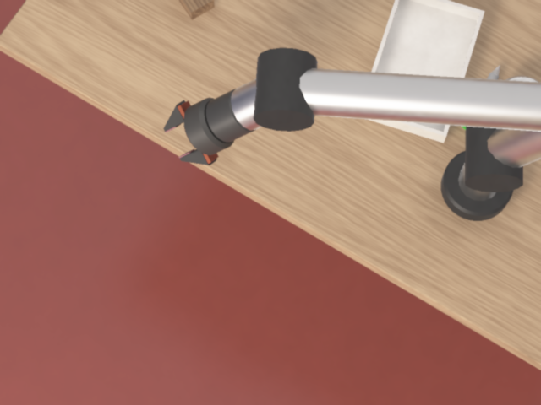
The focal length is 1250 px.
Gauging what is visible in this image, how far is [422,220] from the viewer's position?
1867 millimetres

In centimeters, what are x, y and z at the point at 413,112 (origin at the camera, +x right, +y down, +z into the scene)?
(18.2, -11.4, 159.1)

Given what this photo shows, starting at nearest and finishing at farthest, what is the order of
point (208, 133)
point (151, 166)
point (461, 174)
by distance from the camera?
point (208, 133)
point (461, 174)
point (151, 166)

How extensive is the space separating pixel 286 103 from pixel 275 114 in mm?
24

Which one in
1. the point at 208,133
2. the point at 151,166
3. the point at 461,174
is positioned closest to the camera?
the point at 208,133

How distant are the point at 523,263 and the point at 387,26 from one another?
16.45 inches

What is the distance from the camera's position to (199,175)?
2.806 metres

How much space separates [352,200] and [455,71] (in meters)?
0.265

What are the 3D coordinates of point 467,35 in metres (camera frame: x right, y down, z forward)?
(0.306, -0.262, 1.953)

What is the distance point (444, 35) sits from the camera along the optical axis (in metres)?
1.953

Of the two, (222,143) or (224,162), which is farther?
(224,162)

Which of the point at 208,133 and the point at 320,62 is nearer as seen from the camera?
the point at 208,133

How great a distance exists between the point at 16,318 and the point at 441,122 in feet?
4.577

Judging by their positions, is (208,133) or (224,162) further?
(224,162)

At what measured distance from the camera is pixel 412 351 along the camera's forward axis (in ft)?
8.837

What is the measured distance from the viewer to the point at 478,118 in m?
1.572

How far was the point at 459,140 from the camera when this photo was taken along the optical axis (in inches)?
75.00

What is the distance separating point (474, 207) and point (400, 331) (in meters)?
0.911

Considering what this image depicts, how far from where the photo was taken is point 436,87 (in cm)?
158.0

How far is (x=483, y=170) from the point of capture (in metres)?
1.688

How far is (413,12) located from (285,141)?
0.295 metres

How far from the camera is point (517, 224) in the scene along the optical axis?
1.867 metres

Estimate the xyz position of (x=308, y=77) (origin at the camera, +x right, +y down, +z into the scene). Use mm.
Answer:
(50, -163, 1622)
